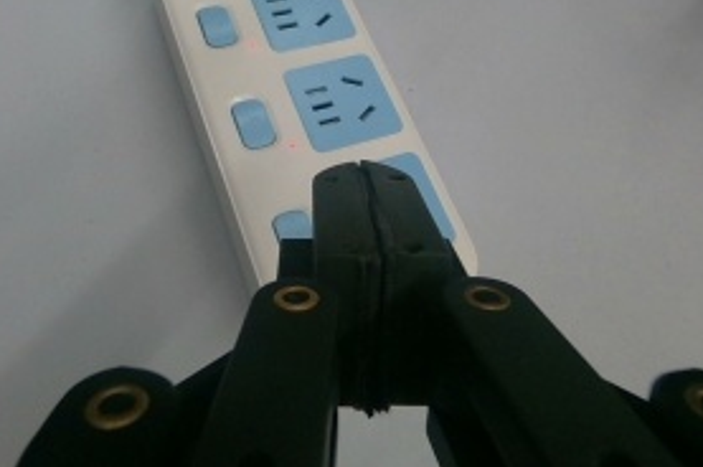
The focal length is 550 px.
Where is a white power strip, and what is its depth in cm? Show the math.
Position in the image: (290, 90)
Edges: (200, 143), (390, 79)
Size in pixels = √((390 − 200)² + (143 − 79)²) = 200 px
Real size ≈ 7.3 cm
Depth = focal length × real size ÷ size in pixels = 550 × 7.3 ÷ 200 = 20.1 cm
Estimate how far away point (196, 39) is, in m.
0.199
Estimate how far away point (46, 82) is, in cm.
21.3
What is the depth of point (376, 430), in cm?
18.1
